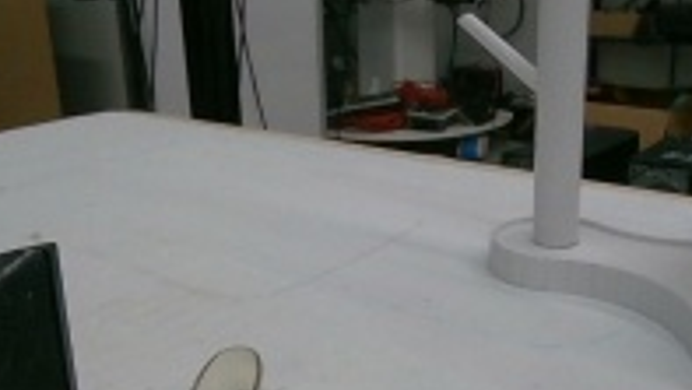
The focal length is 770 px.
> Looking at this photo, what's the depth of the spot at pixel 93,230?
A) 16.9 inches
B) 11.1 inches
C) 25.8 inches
A) 16.9 inches
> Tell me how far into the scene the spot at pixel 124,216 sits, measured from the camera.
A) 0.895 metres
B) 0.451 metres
B) 0.451 metres
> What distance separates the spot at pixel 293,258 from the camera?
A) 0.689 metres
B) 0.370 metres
B) 0.370 metres
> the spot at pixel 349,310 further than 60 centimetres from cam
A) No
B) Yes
A) No
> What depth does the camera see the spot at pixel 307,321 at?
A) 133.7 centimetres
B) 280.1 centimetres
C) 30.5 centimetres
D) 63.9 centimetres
C) 30.5 centimetres
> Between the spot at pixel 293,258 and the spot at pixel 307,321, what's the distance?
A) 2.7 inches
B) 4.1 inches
A) 2.7 inches
